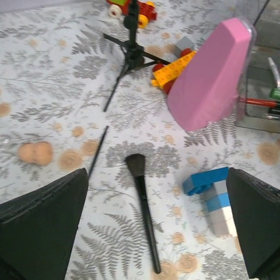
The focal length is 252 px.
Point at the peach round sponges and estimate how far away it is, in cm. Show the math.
Pixel: (35, 153)
Edges: (17, 153), (53, 153)
Apparent size = 53 − 17 = 36 px
Actual size ≈ 5.5 cm
Depth = focal length × actual size ÷ apparent size = 252 × 5.5 ÷ 36 = 38.5 cm
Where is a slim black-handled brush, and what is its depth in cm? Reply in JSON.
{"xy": [143, 204], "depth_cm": 40.6}
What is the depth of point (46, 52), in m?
0.507
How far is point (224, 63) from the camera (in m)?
0.340
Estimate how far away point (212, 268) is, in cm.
39.1
